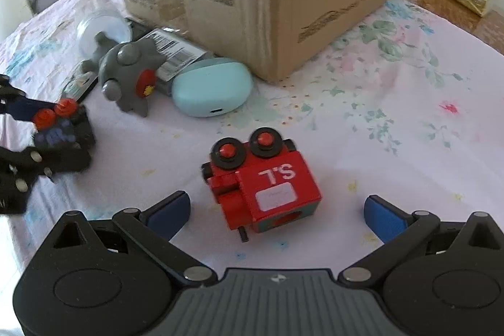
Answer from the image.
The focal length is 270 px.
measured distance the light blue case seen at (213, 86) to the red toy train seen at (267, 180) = 8 cm
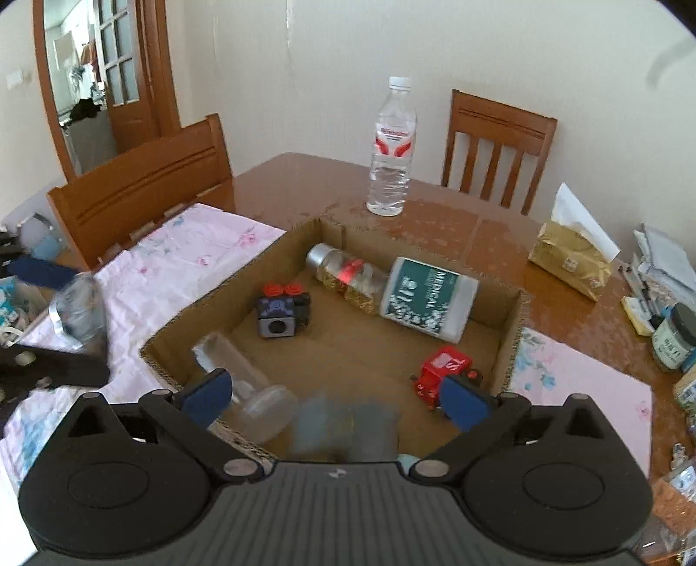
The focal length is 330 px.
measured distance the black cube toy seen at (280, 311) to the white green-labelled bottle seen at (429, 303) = 14 cm
